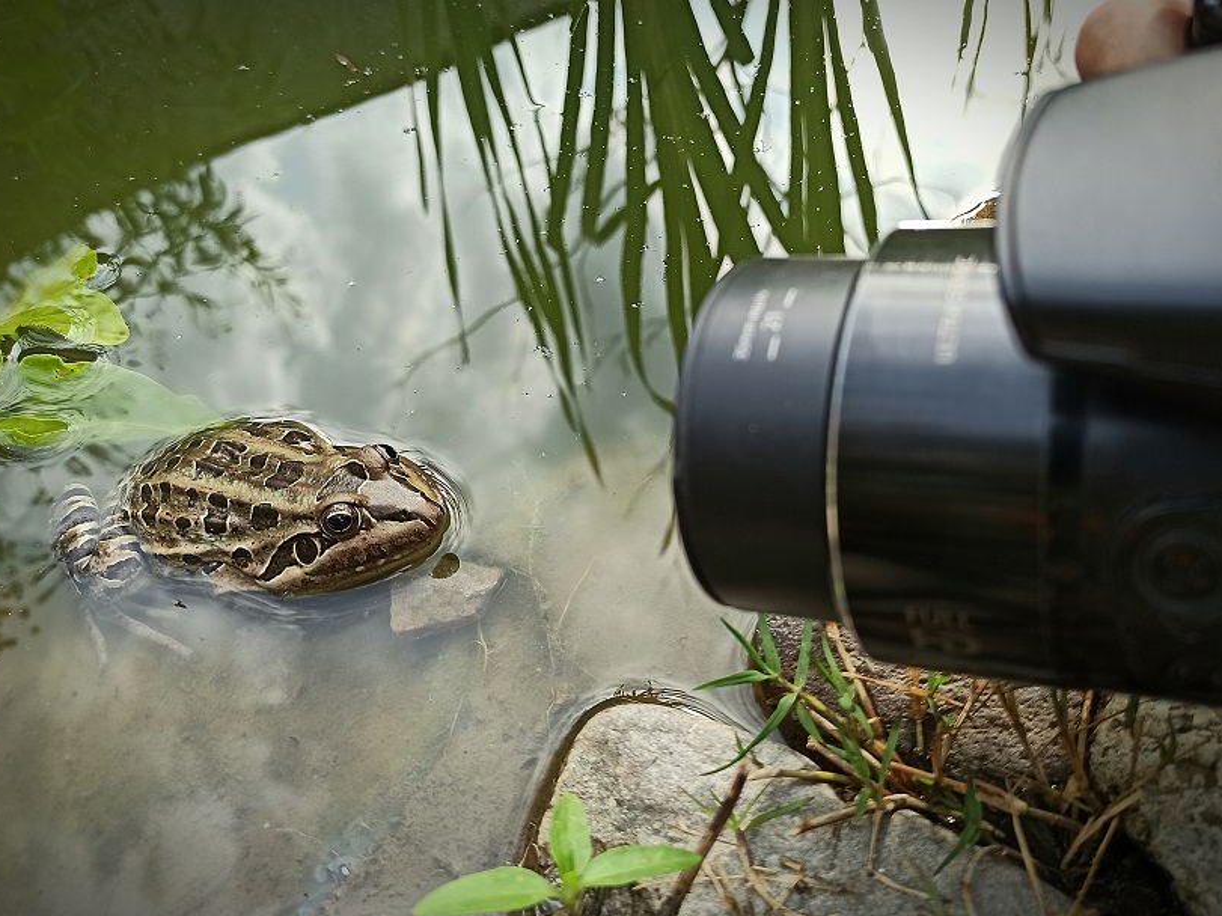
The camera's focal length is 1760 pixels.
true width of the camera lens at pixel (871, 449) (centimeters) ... 7.2
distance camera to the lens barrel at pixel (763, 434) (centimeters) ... 31.9
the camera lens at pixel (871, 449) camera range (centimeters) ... 31.3
